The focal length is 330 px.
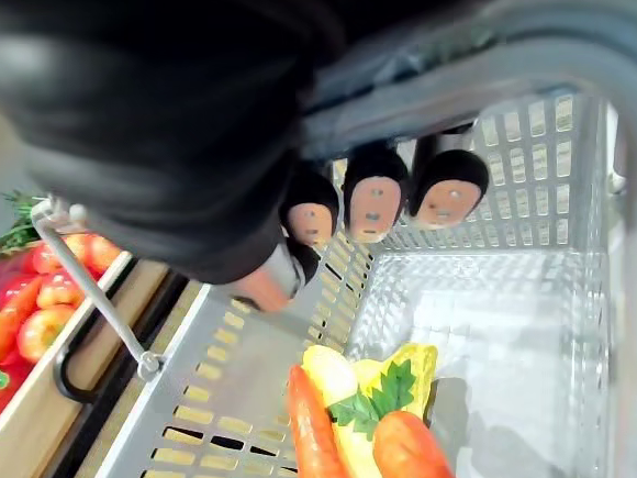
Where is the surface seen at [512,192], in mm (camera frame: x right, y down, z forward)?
(144, -34, 256)

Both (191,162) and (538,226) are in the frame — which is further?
(538,226)

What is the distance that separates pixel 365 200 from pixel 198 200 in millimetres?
50

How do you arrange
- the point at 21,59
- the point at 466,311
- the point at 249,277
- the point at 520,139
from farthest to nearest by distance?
the point at 466,311
the point at 520,139
the point at 249,277
the point at 21,59

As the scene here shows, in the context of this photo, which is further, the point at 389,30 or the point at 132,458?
the point at 132,458

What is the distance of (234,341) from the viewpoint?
209 millimetres

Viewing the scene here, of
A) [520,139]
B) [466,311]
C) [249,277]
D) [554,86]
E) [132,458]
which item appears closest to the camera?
[554,86]

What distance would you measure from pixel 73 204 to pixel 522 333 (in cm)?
32.2

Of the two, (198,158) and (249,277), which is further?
(249,277)

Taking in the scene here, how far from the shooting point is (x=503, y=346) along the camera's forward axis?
0.281m

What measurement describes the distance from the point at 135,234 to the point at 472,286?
311mm

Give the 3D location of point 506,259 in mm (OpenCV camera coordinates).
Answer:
(171, 19, 310)

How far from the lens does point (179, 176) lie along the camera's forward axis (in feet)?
0.194

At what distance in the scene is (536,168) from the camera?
0.776 feet

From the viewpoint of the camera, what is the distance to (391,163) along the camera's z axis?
0.091 meters

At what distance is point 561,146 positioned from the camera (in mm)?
220

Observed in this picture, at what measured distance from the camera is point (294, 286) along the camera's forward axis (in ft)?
0.385

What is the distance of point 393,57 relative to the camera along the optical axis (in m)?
0.068

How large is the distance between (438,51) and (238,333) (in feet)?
0.619

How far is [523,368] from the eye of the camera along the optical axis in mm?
268

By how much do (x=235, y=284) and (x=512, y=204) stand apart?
24.5 centimetres

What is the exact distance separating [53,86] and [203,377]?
0.177 m

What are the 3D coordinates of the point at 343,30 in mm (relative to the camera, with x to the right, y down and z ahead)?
(4, -38, 62)
